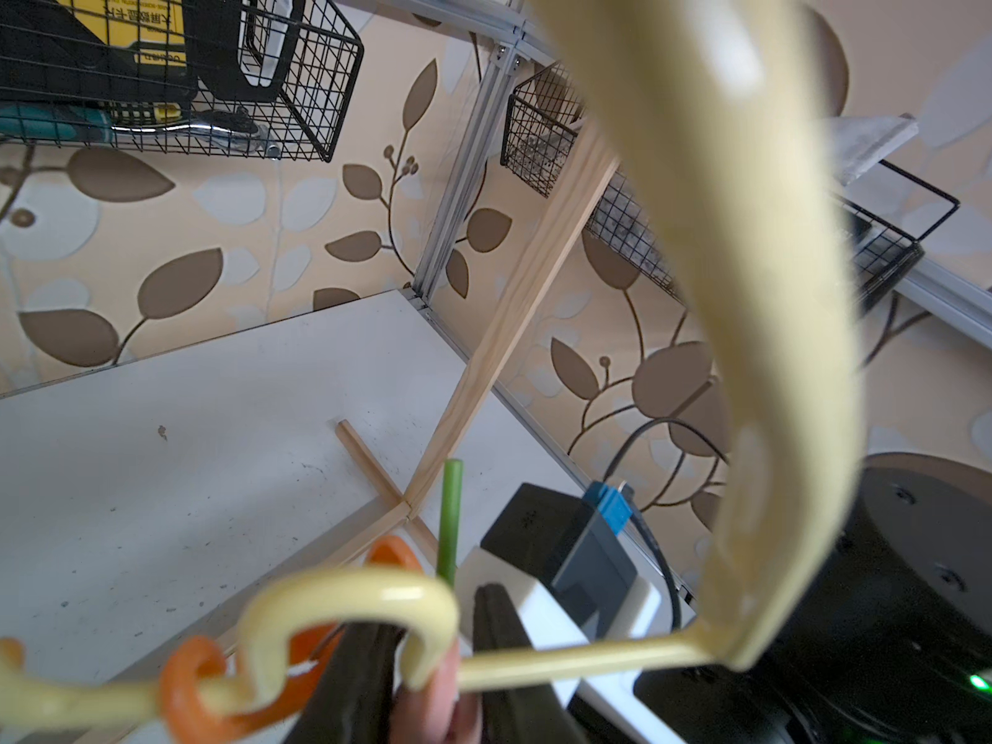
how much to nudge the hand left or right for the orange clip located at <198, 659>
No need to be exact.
Left: 5 cm.

